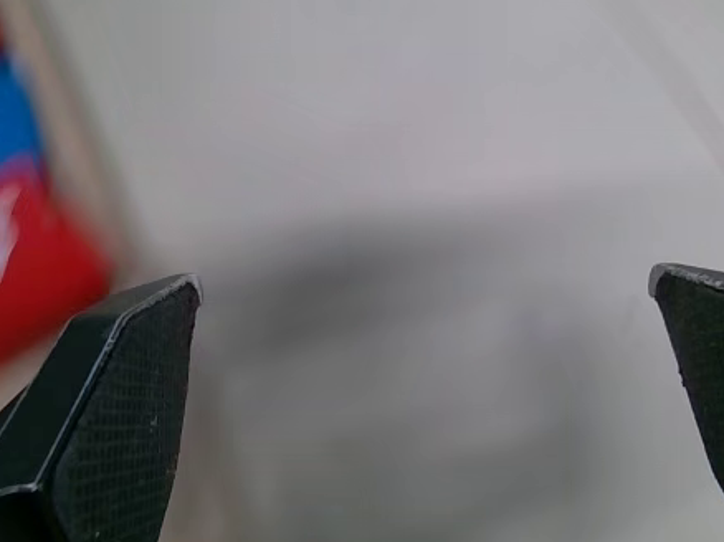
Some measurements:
Camera-to-pixel column 723, row 433 range (meters)?
0.086 meters

Compute the depth of pixel column 453, row 504 in camera coordinates. (Unit: meters)
0.128 meters

Now find how far pixel column 723, row 433 is from pixel column 40, row 377. (Unit: meters)
0.084 meters

Q: distance between pixel column 43, row 118 and pixel column 399, row 344 (meters)?
0.095 meters

i need the depth for pixel column 35, row 413
(Unit: meters)
0.062 meters

From where this photo was taken, how far away is pixel column 399, row 344 (meters)?
0.143 meters

